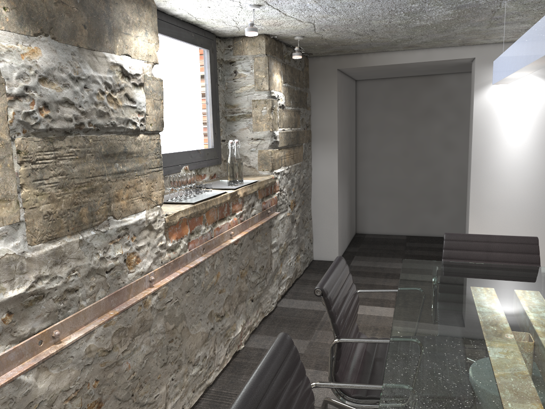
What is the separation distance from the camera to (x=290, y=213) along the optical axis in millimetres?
4191

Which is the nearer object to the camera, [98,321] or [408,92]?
[98,321]

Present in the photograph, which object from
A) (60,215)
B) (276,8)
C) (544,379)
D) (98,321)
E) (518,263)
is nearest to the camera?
(544,379)

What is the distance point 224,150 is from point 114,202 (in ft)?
6.55

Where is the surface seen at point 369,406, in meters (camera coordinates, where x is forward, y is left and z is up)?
(1.78, -0.37, -0.76)

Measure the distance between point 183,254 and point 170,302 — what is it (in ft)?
0.76

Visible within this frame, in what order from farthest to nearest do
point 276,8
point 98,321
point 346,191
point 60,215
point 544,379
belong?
point 346,191, point 276,8, point 98,321, point 60,215, point 544,379

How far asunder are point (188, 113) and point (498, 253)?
6.90 feet

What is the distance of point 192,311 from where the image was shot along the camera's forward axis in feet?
8.11

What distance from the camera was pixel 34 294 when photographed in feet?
4.78

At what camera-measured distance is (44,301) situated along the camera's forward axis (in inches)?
59.0

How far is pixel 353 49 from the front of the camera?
4.45m

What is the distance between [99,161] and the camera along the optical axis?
5.71 feet

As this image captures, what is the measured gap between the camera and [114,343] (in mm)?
1841

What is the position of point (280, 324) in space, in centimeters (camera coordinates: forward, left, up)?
(351, -6, -89)

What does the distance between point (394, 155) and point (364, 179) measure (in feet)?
1.62

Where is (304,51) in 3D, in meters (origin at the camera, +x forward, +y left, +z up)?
(4.50, -0.31, 1.45)

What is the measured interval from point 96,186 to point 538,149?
408cm

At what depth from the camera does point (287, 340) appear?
1.40 meters

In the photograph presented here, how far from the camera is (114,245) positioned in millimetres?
1831

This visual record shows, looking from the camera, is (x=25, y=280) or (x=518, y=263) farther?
(x=518, y=263)

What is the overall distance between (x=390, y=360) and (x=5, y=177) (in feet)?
4.21

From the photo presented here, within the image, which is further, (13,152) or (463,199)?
(463,199)
